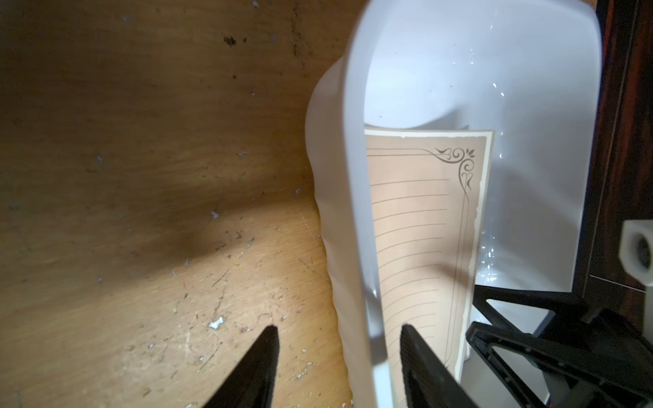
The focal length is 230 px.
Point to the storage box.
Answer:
[349, 211]

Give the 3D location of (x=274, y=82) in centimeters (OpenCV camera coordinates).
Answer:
(-3.1, -6.2, 12.1)

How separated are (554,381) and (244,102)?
0.772 feet

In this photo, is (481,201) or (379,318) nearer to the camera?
(379,318)

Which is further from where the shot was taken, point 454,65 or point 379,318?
point 454,65

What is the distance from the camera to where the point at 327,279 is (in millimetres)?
160

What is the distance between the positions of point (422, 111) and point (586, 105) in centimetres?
12.0

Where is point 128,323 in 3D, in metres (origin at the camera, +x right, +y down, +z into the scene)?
(-0.094, 0.050, 0.104)

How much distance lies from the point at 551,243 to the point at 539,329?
7.1 centimetres

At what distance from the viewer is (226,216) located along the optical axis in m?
0.12

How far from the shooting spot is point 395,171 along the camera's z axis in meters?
0.16

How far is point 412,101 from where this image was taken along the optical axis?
0.15 metres

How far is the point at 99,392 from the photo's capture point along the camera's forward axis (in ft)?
0.34

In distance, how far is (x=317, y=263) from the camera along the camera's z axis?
0.15m

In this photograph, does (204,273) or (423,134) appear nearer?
(204,273)

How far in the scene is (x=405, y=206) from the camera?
16.9cm

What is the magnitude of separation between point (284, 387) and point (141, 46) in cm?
19.1

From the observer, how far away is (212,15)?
102mm
